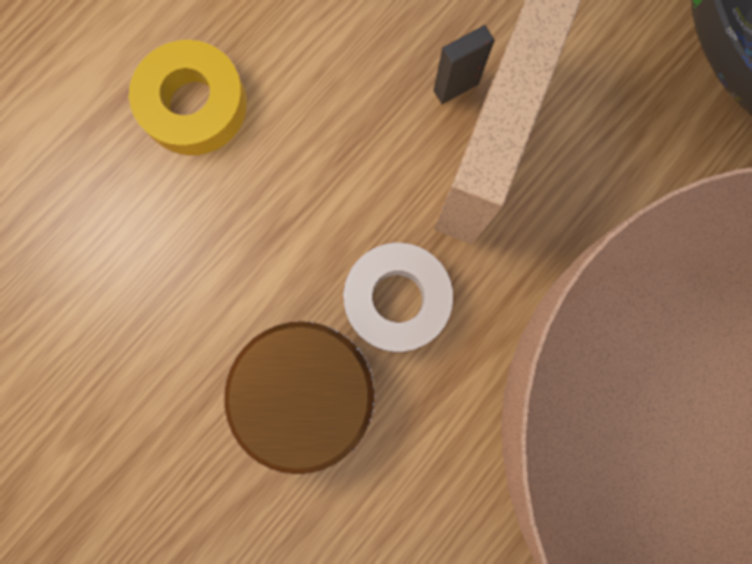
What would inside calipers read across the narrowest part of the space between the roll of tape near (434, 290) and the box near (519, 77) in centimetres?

1.9 cm.

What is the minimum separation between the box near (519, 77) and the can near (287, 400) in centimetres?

8.8 cm.

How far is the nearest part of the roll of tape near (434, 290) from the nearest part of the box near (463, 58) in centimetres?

10.1 cm.

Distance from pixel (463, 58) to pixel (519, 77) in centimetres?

5.4 cm.

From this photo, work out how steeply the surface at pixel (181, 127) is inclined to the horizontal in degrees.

0°.

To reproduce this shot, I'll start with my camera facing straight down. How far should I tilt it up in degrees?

8°.

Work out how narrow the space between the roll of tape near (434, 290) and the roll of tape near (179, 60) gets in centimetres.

11.9 cm.

